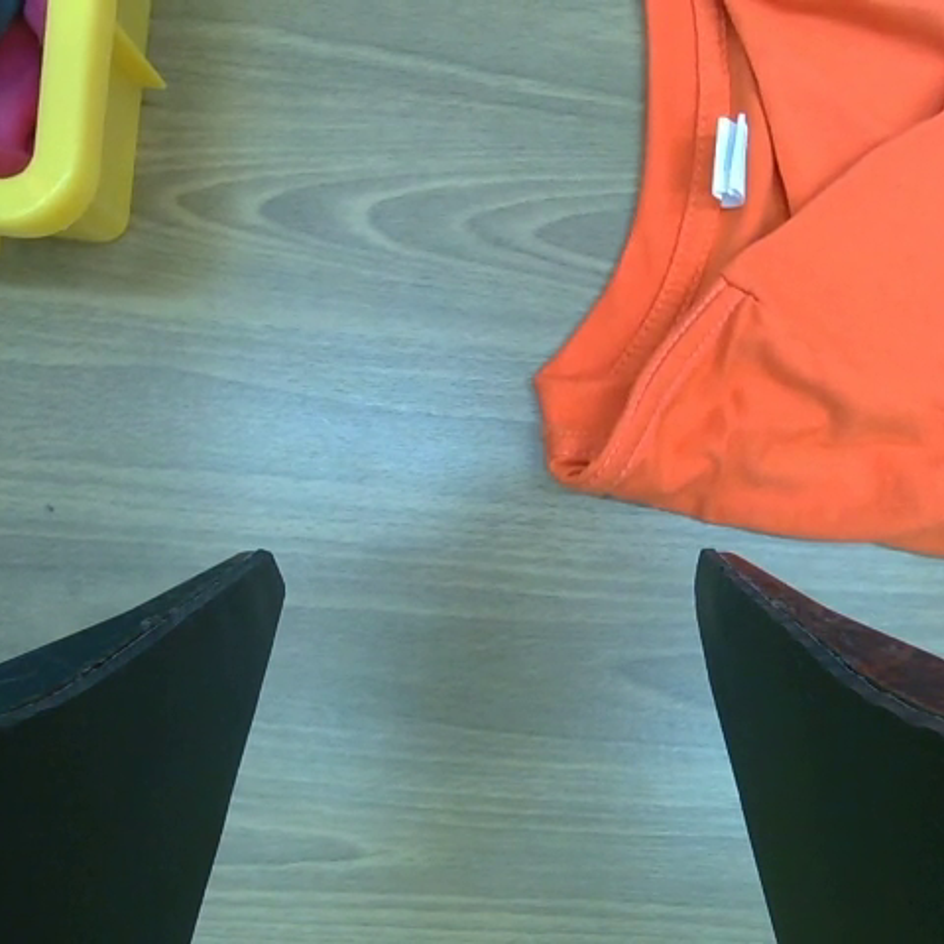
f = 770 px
Horizontal move in the image needed to bring the orange cloth at (885, 353) to the white label: left.
For the orange cloth at (885, 353) versus the white label in the camera frame, the vertical direction is down.
